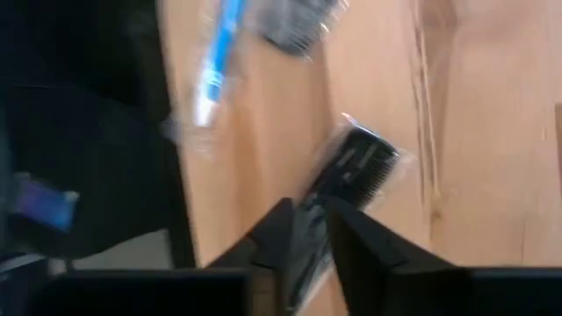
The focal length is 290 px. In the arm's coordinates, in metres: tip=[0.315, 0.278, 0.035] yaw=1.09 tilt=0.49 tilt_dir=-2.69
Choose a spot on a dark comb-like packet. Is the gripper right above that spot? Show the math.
Dark comb-like packet: pixel (356, 171)
Where the gripper would land: (331, 193)
Gap right in the picture ≈ 0.011 m
Gap up in the picture ≈ 0.010 m
Picture right, in the arm's axes = (cos(yaw), sin(yaw)) = (cos(1.09), sin(1.09)) = (0.462, 0.887)
Picture up, in the arm's axes = (-sin(yaw), cos(yaw)) = (-0.887, 0.462)
Move = gap right · picture right + gap up · picture up = 0.011 · (0.462, 0.887) + 0.010 · (-0.887, 0.462) = (-0.004, 0.014) m
New position = tip + move = (0.315, 0.278) + (-0.004, 0.014) = (0.311, 0.292) m
Length of the move = √((-0.004)² + 0.014²) = 0.015 m
Lined up (within 0.02 m)? 0.015 < 0.02, so yes
